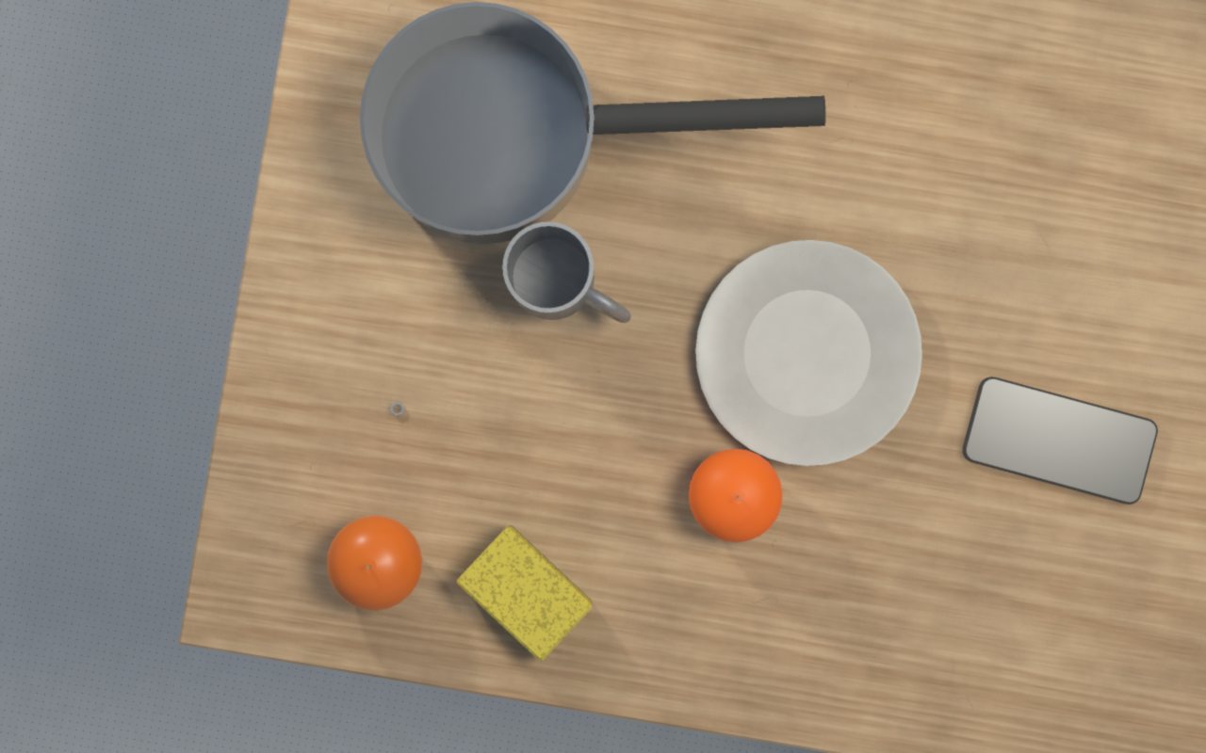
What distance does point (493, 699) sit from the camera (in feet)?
7.924

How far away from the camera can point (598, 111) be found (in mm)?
1414

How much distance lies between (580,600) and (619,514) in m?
0.080

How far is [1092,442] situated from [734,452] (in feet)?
0.917

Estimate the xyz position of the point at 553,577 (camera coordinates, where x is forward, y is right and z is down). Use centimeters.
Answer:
(146.1, -3.7, 15.1)

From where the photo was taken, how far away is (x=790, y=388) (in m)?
1.499

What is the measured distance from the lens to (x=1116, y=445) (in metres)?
1.493

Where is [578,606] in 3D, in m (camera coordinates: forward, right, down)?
(1.460, -0.018, 0.173)

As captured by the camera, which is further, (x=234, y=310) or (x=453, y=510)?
(x=234, y=310)

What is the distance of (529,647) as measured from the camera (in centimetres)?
146.0

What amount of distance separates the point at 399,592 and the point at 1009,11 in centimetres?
64.7

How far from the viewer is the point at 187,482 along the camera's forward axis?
242.2 centimetres

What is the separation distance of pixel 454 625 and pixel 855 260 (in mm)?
416

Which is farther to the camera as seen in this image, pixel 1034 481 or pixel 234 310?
pixel 234 310

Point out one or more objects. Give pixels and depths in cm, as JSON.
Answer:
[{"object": "sponge", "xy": [525, 592], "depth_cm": 146.1}, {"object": "phone", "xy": [1060, 440], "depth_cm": 149.3}]

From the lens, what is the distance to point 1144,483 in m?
1.494

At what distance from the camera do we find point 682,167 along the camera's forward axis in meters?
1.507
